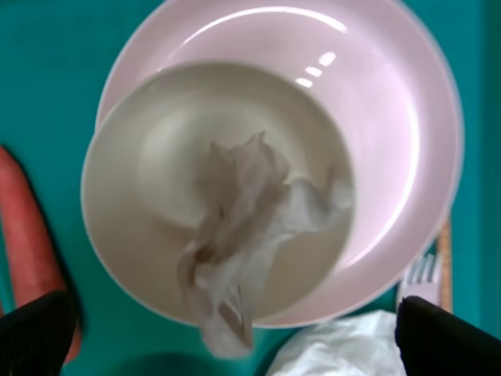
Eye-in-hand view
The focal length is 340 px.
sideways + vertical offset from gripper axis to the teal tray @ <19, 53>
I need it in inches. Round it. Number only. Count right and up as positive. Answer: [-5, 2]
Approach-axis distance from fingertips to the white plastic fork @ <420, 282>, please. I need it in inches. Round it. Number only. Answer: 3
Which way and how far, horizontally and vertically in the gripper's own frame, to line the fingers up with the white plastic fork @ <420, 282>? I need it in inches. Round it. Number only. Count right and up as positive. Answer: [4, -3]
